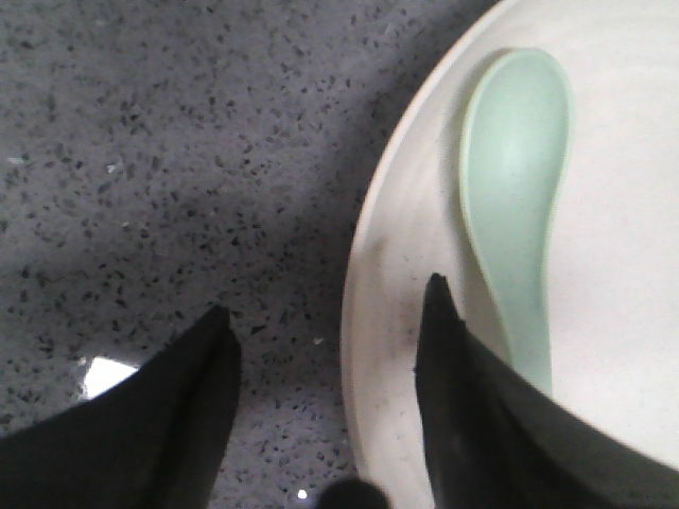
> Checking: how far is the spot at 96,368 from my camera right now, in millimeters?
about 148 mm
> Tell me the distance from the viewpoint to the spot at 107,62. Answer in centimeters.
about 15 cm
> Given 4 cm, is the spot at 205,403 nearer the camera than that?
no
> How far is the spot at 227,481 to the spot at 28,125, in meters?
about 0.12 m
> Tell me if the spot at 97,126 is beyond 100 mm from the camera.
yes
